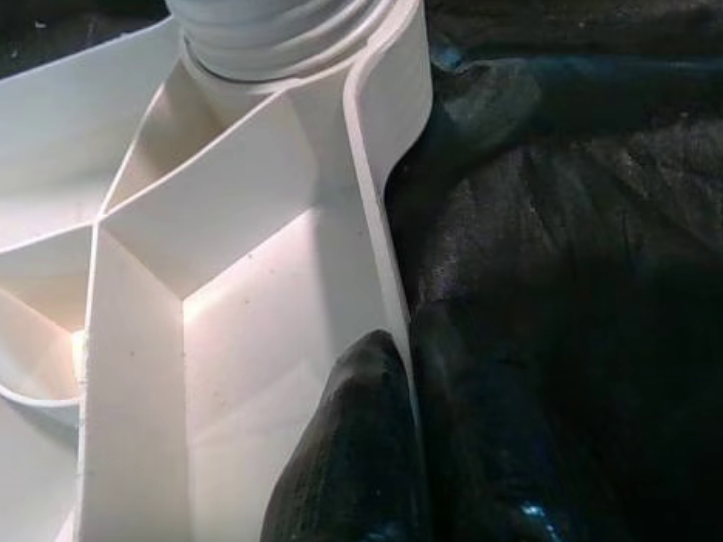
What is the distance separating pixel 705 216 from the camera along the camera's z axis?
0.375 ft

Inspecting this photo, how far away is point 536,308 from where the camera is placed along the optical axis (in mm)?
112

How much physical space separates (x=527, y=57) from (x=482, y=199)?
3.9cm

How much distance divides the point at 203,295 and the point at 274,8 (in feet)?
0.22

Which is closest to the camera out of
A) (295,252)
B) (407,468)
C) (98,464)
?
(407,468)

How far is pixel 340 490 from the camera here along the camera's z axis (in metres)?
0.06

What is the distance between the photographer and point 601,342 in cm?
10.7

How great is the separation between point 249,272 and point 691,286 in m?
0.09

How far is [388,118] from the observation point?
0.421ft

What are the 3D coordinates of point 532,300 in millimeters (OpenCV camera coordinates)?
(31, 5, 113)

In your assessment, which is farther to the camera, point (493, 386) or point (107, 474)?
point (107, 474)

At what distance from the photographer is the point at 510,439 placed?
0.06 metres

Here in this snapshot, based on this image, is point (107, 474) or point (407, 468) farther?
point (107, 474)

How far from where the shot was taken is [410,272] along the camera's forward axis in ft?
0.41

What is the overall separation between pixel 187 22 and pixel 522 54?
73mm

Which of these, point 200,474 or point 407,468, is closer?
point 407,468

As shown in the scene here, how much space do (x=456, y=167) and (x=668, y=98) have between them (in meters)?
0.04

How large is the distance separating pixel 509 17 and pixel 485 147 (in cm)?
4.1

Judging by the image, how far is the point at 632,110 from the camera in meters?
0.13

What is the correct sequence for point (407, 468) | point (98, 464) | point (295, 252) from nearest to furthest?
point (407, 468) < point (98, 464) < point (295, 252)

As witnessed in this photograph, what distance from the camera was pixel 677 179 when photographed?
0.12 m

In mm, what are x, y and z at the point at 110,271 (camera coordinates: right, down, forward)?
(-52, 0, 130)

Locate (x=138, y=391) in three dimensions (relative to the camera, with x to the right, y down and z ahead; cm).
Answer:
(-4.4, 2.4, 12.1)
